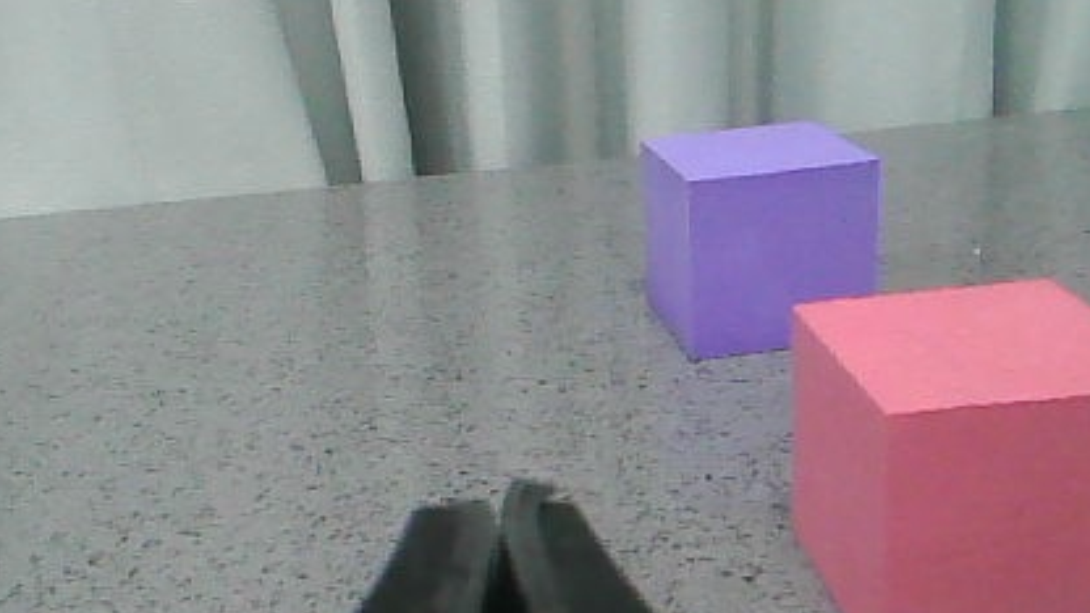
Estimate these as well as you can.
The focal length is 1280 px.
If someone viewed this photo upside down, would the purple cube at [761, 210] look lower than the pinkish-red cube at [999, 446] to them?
yes
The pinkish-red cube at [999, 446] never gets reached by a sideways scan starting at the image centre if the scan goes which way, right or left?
left
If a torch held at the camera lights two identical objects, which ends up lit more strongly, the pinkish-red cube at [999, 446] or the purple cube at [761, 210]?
the pinkish-red cube
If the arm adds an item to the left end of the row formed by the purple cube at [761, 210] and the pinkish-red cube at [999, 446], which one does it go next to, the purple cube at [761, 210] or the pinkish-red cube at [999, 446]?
the purple cube
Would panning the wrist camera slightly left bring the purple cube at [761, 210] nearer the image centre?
no
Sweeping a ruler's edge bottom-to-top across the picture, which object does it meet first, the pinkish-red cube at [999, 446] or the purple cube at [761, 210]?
the pinkish-red cube
